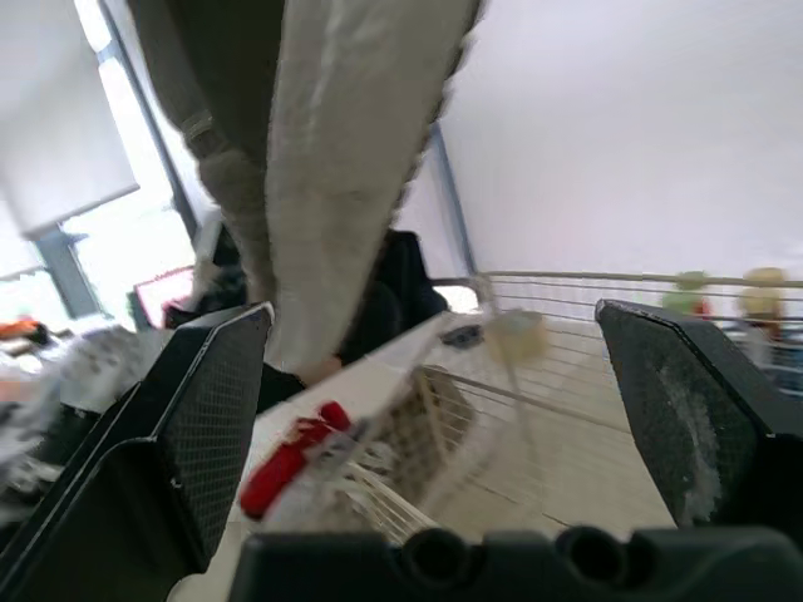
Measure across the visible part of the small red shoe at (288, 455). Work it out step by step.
Real size ≈ 4.0 cm
Edge pixels: (279, 446), (303, 470)
Apparent size = sqrt((303 - 279)^2 + (470 - 446)^2) = 34 px
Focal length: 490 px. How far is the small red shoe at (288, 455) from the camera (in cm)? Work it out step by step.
Distance = focal length * real size / apparent size = 490 * 4.0 / 34 = 57.6 cm
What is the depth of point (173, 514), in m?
0.064
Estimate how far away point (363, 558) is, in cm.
4.6
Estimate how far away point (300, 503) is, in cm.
49.7
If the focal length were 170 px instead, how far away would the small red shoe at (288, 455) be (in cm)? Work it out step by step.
Distance = focal length * real size / apparent size = 170 * 4.0 / 34 = 20.0 cm
